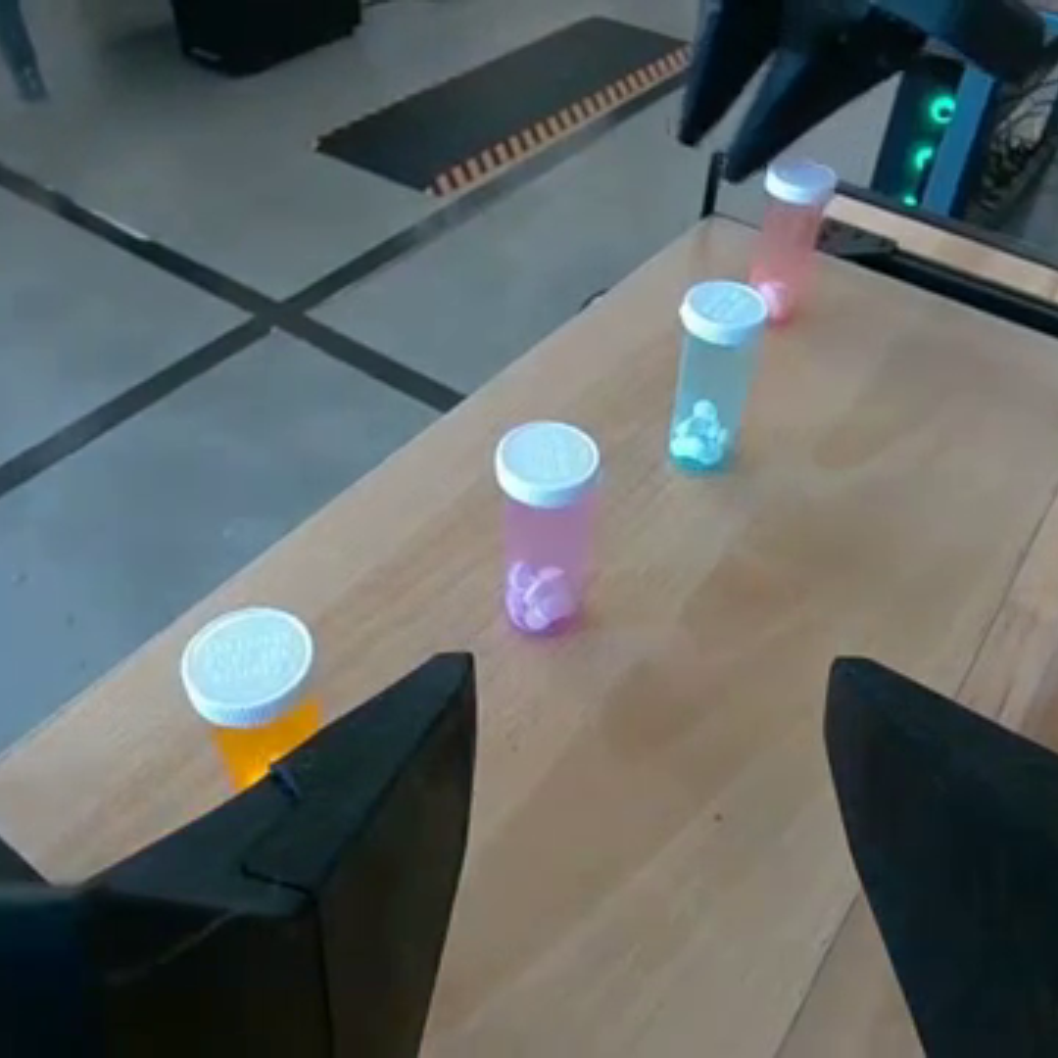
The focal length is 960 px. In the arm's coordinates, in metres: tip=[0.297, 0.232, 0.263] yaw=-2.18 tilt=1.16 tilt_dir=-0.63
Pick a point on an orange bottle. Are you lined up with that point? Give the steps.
Orange bottle: pixel (248, 692)
Spot straight below the gripper: below the image
Gap right in the image ≈ -0.074 m
Gap up in the image ≈ 0.050 m
Image right, in the arm's axes = (cos(yaw), sin(yaw)) = (cos(-2.18), sin(-2.18)) = (-0.572, -0.820)
Image up, in the arm's axes = (-sin(yaw), cos(yaw)) = (0.820, -0.572)
Move = gap right · image right + gap up · image up = -0.074 · (-0.572, -0.820) + 0.050 · (0.820, -0.572) = (0.083, 0.032) m
New position = tip + move = (0.297, 0.232) + (0.083, 0.032) = (0.380, 0.264) m
Length of the move = √(0.083² + 0.032²) = 0.089 m
Lined up (within 0.02 m)? 0.089 ≥ 0.02, so no
